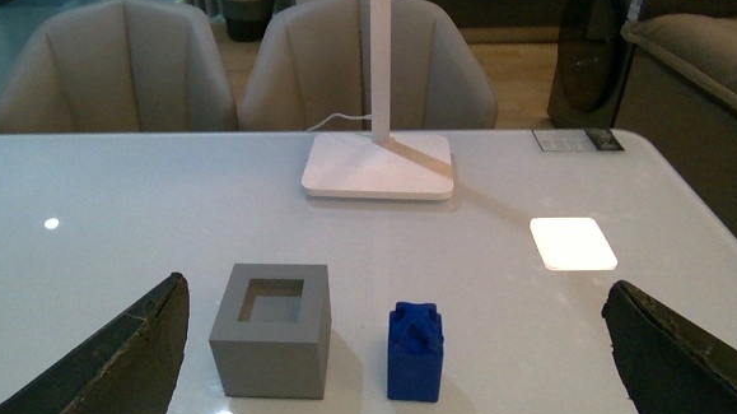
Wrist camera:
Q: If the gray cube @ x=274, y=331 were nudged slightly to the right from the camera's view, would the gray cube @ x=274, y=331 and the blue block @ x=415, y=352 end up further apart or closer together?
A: closer together
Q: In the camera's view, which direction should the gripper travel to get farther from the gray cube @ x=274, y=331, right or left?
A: right
